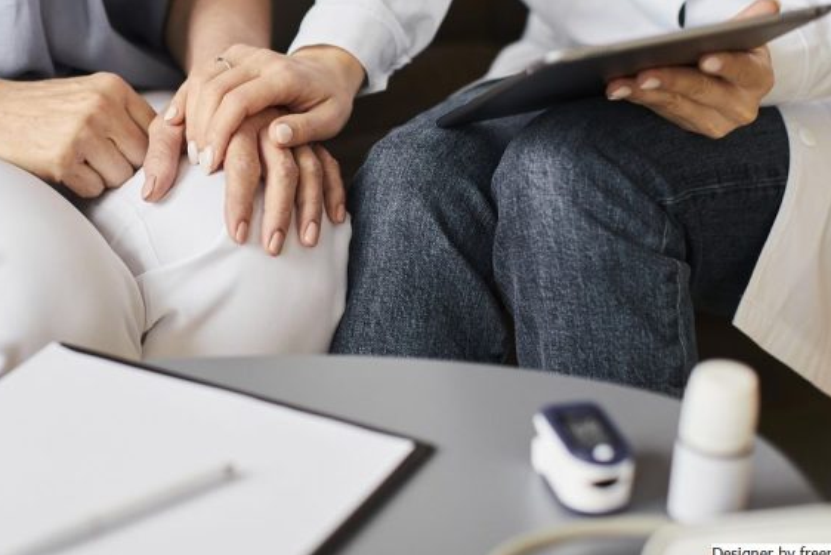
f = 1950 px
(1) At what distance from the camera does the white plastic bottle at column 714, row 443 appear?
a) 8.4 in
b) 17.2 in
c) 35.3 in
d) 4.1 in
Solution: c
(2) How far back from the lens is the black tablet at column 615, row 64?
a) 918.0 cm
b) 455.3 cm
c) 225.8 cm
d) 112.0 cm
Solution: d
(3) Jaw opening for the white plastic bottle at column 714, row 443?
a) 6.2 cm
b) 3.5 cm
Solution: b
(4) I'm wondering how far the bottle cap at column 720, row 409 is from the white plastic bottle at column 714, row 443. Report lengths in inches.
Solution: 0.7 in.
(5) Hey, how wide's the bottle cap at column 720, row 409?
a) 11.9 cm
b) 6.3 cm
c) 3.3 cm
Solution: c
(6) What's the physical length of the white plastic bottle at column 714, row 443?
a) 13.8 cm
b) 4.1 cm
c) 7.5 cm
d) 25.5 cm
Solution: c
